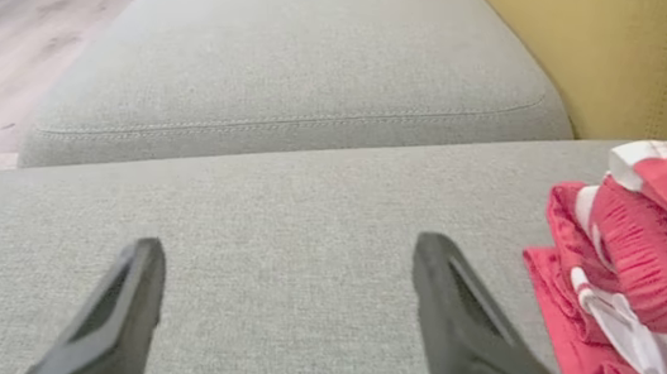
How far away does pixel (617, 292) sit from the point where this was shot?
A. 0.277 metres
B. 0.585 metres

A.

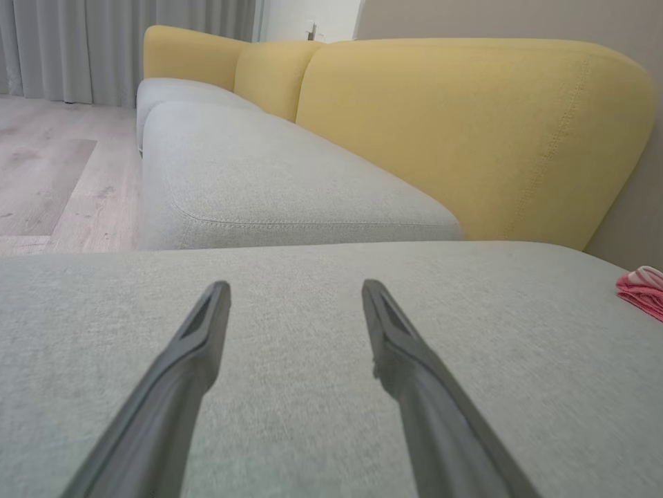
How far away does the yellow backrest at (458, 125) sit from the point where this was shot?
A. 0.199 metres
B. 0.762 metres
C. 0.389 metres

B.

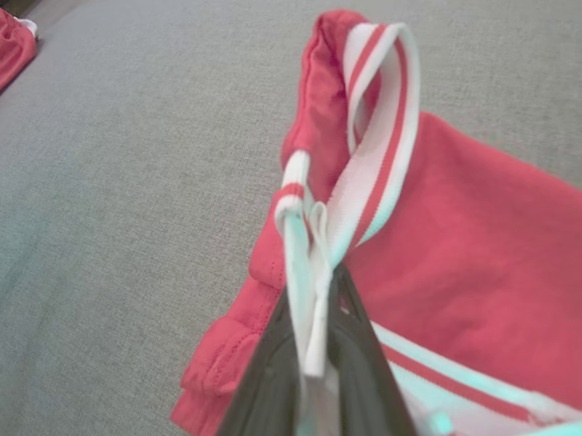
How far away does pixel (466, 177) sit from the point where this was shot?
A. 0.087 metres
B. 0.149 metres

B.

